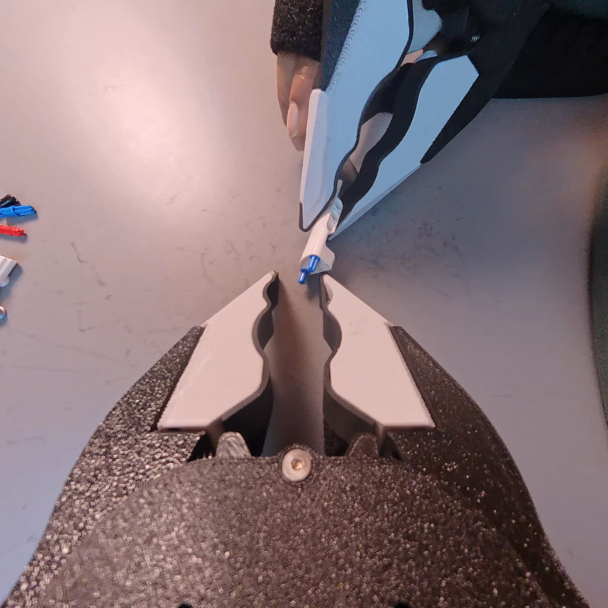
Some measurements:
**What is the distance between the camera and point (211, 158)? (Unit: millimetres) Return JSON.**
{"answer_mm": 168}

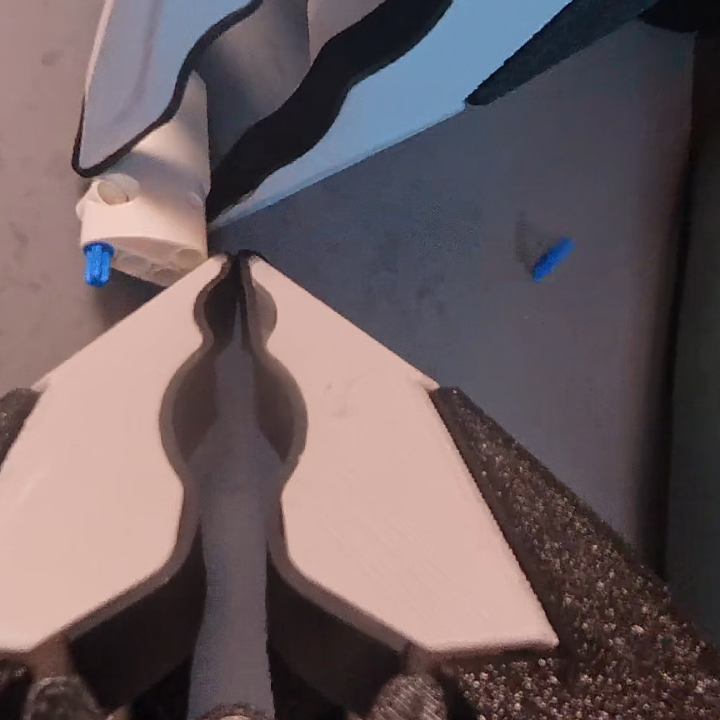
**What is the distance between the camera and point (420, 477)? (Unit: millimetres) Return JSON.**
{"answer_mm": 86}

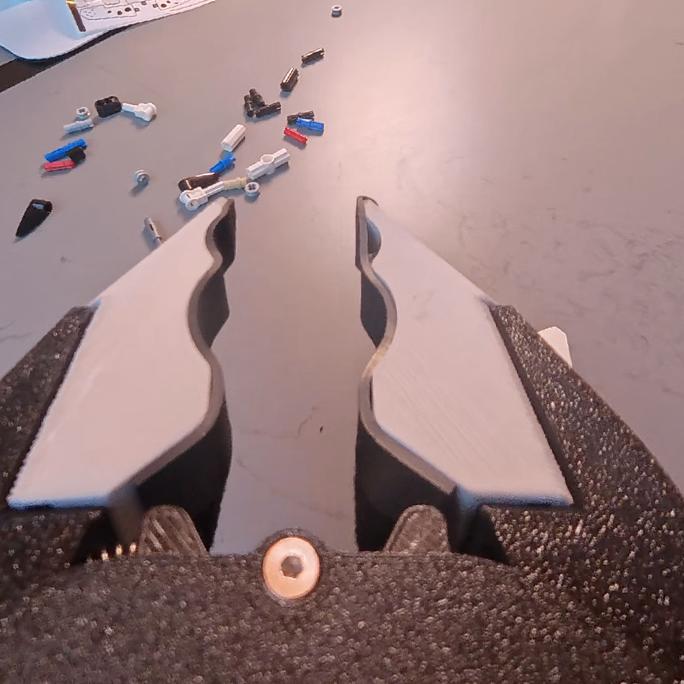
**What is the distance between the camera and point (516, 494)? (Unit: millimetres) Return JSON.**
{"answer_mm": 70}

